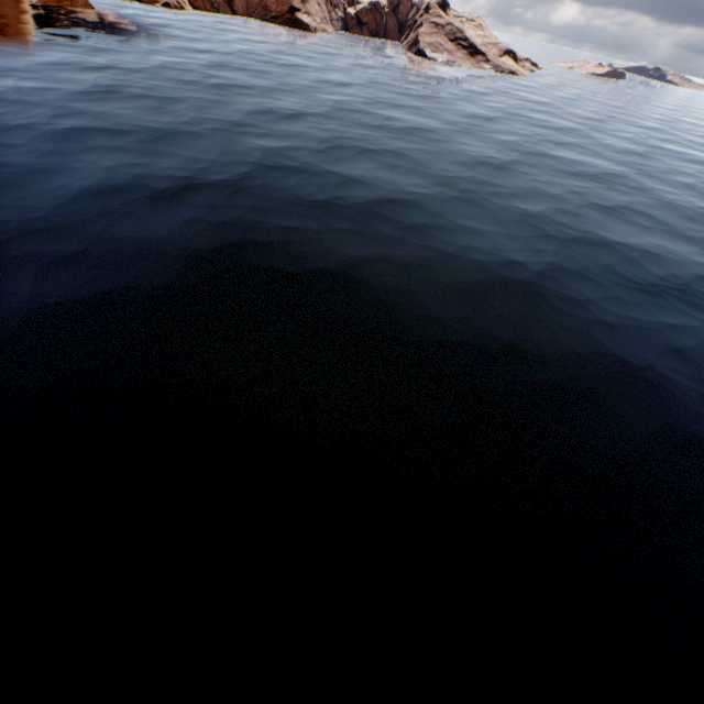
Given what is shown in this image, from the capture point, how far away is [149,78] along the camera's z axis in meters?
34.6

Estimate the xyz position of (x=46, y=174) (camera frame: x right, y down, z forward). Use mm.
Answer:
(-16057, -9345, 18516)

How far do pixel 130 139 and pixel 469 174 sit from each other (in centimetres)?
2510

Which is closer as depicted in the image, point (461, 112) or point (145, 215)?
point (145, 215)

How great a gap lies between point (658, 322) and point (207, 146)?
96.2 ft

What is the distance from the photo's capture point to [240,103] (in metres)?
33.3

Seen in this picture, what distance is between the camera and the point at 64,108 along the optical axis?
2536 cm

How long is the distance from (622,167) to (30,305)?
2060 inches

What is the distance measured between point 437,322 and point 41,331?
46.1 feet

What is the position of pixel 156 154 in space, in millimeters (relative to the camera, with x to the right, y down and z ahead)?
(-12394, -12533, 22344)

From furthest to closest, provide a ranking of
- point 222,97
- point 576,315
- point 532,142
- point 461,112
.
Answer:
point 461,112 → point 532,142 → point 222,97 → point 576,315

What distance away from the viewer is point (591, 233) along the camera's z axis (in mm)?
24141

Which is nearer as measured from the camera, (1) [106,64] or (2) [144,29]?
(1) [106,64]

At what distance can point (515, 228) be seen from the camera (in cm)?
2294

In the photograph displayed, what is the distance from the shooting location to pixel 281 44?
64.3 m

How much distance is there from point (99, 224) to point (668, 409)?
81.7 feet

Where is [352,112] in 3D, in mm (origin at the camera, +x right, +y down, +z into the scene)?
(58, -25446, 37438)

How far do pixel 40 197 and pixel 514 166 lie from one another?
35284mm

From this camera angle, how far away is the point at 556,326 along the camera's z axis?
1600 cm

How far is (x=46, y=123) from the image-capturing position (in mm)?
23016

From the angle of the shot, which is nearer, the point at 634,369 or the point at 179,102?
the point at 634,369

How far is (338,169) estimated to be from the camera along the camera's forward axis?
82.8 ft

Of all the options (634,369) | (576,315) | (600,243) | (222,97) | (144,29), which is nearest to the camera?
(634,369)
